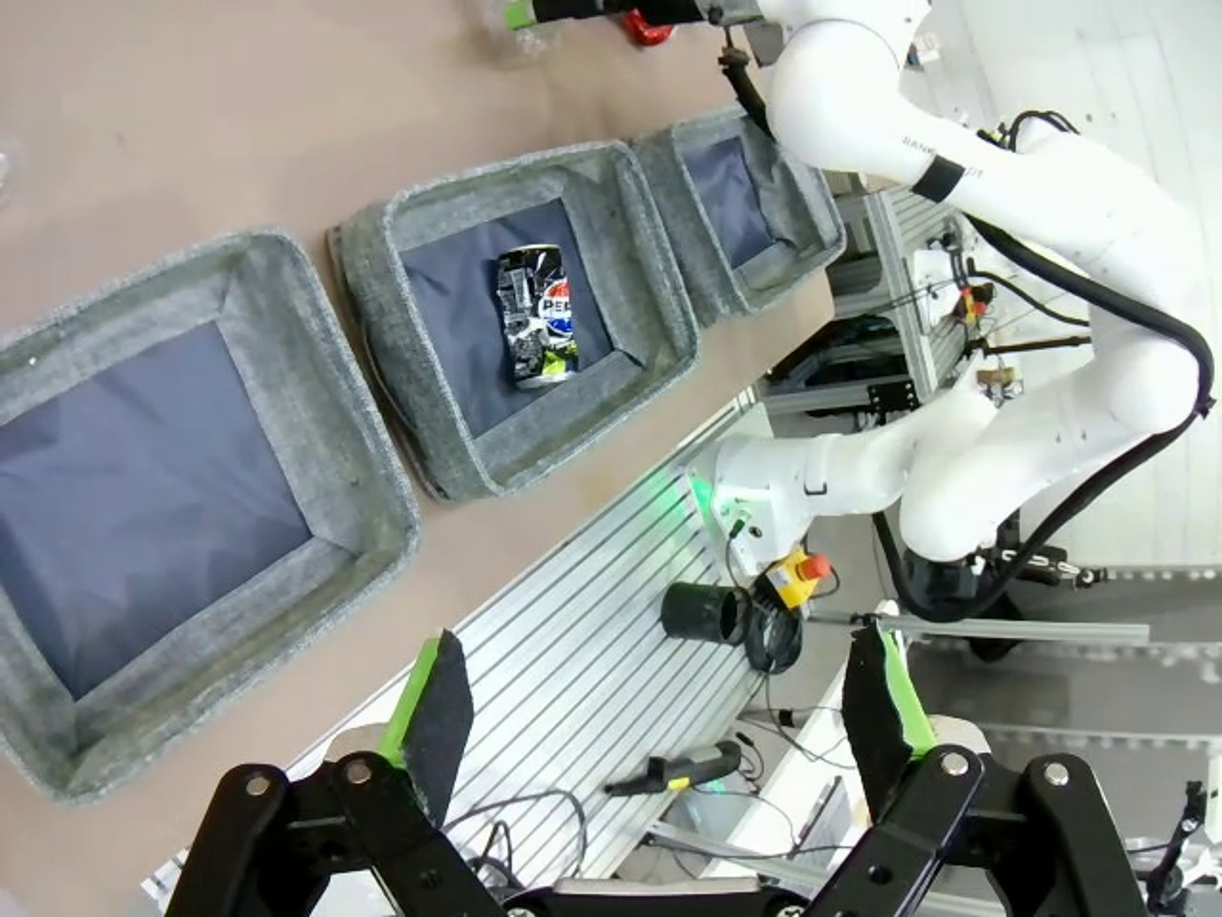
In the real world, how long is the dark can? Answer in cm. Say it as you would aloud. Eleven centimetres
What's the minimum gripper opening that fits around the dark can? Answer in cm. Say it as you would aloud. Six centimetres
